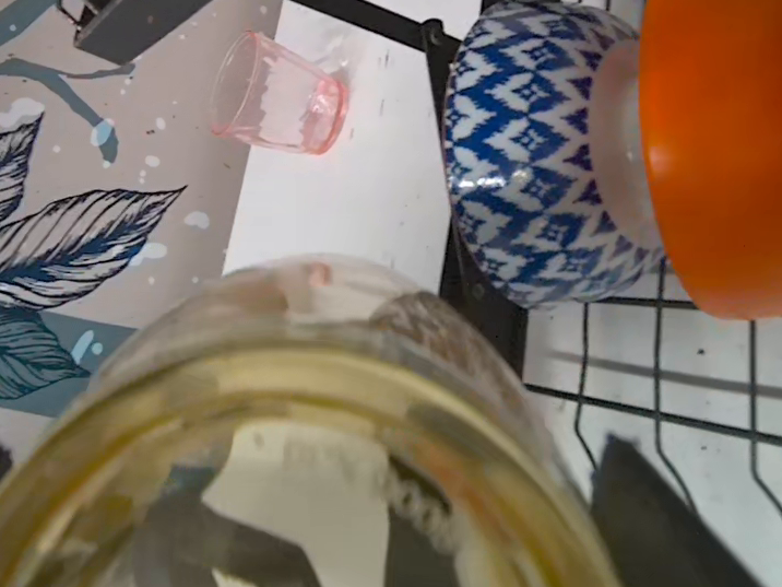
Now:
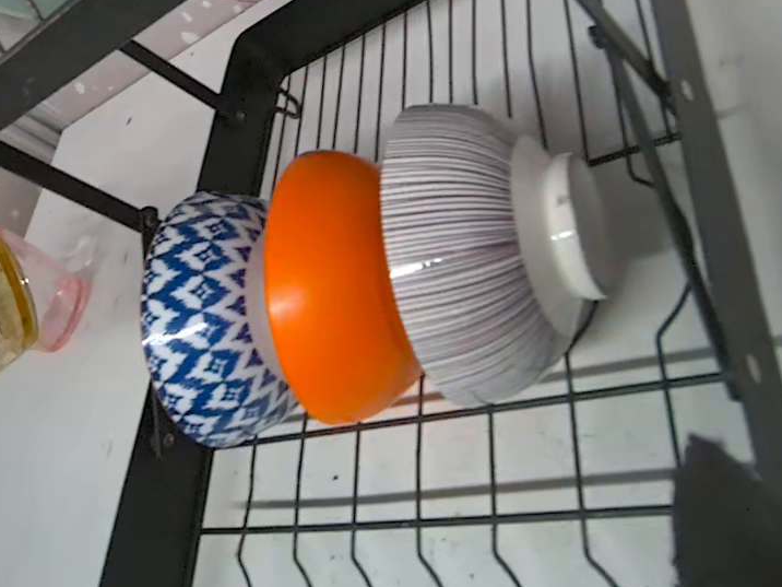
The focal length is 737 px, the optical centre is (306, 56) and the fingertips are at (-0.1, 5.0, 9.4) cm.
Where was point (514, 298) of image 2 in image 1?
out of view
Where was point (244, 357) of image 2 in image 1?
[590, 223]
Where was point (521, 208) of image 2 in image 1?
out of view
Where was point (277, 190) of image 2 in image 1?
out of view
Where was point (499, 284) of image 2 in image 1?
out of view
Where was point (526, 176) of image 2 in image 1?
out of view
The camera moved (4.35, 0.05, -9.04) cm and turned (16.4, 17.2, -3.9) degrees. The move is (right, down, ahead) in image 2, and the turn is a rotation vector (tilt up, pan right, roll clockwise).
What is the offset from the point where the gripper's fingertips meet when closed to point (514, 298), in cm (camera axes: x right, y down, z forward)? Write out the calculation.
In image 1: out of view, so can't triangulate
Depth by eye ≈ 24.8 cm
Right of the camera ≈ 7.0 cm
Down from the camera ≈ 7.6 cm
Offset = (right, down, depth) − fingertips = (7.0, 7.6, 24.8) − (-0.1, 5.0, 9.4) = (7.1, 2.6, 15.4) cm
Is that point where the fingertips would close? no
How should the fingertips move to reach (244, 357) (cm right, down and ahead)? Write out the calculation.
In image 1: (590, 223)
Lens distortion: small
With the camera's turn undone = (590, 223) rotated by (-16.4, -17.2, 3.9) degrees = (353, 461)
Shift in x = 353 − 244 = 109 px
Pixels from centre = 353 − 306 = 47 px
Depth = (focal length × move right − pixels from centre × move ahead) / shift = (737 × 4.35 − 47 × (-9.04)) / 109 = (3205.95 − (-424.88)) / 109 = 3630.83 / 109 = 33.3 cm
Right of the camera ≈ -2.8 cm
Down from the camera ≈ 12.8 cm
Offset = (right, down, depth) − fingertips = (-2.8, 12.8, 33.3) − (-0.1, 5.0, 9.4) = (-2.7, 7.8, 23.9) cm
Is that point where the fingertips would close? no
